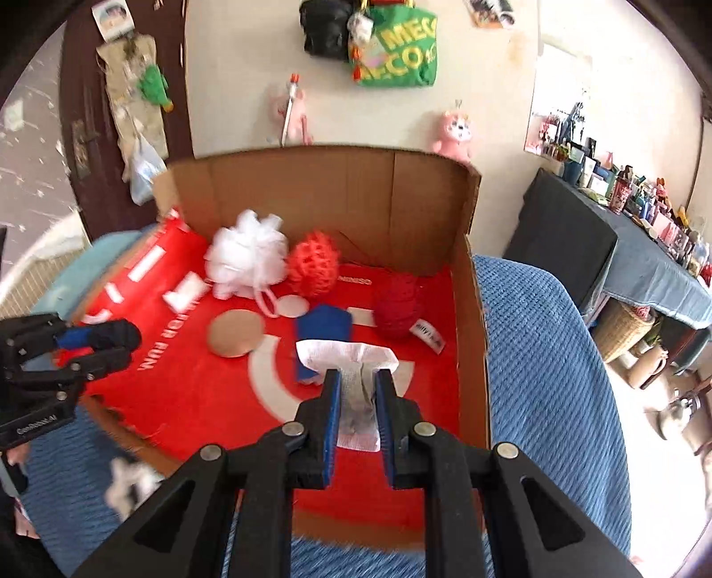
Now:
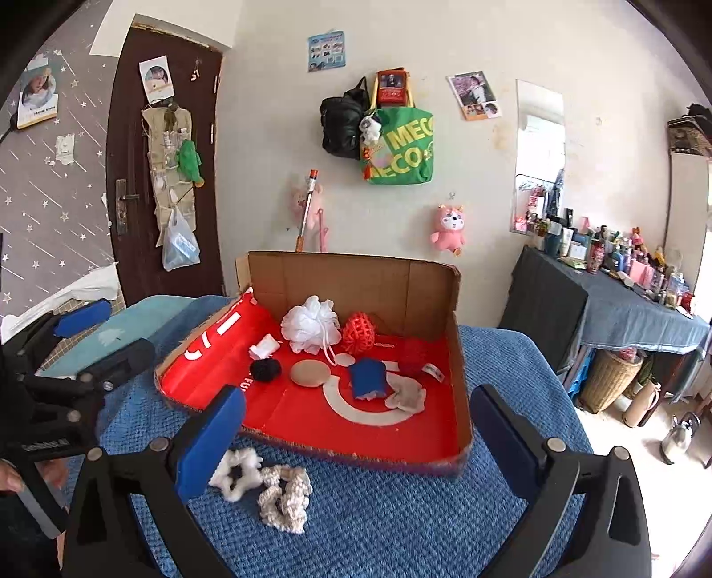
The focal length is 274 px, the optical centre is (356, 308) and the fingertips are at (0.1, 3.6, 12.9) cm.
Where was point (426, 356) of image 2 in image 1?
[419, 303]
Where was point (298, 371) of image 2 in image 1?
[217, 331]
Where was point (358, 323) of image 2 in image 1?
[309, 251]
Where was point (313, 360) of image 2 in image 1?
[243, 311]
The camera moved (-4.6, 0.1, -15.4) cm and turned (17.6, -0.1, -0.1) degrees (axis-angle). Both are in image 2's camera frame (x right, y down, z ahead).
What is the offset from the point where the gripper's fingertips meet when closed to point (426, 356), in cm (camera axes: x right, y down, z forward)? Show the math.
Same point in image 1: (419, 303)
Lens distortion: small
With the camera's turn undone = (419, 303) rotated by (-17.6, 0.1, 0.1) degrees = (422, 390)
Disparity in y = 390 - 356 = 34 px
Pixels from centre = 390 - 308 = 82 px
Depth = (focal length * move down - pixels from centre * move ahead) / disparity = (274 * 0.1 - 82 * (-15.4)) / 34 = (27.4 - (-1262.8)) / 34 = 1290.2 / 34 = 37.9 cm
Right of the camera ~ 10.0 cm
Down from the camera ~ 6.8 cm
From the fingertips = (right, down, depth) - fingertips = (10.0, 6.8, 37.9) - (0.1, 3.6, 12.9) = (9.9, 3.2, 25.0) cm
Would the fingertips close on that exact spot? no
